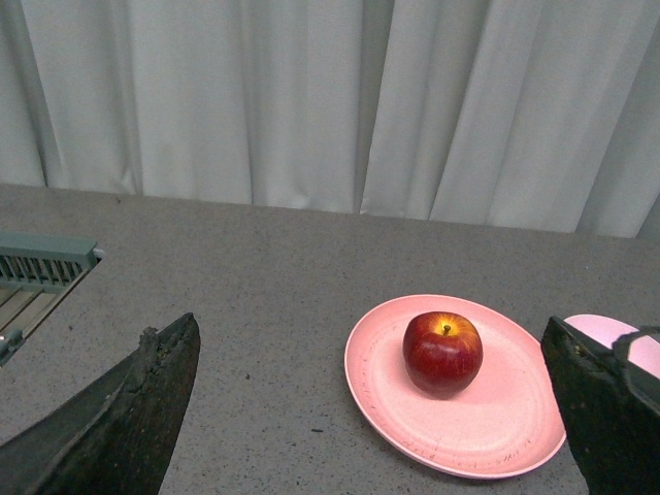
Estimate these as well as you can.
(1) Is the apple's width under 40mm?
Solution: no
(2) What is the direct line distance between the plate at column 500, row 428 and the apple at column 443, row 350? In millimeters, please.
Solution: ~99mm
(3) What's the camera depth reading for the apple? In millimeters, please.
Solution: Maybe 384mm.
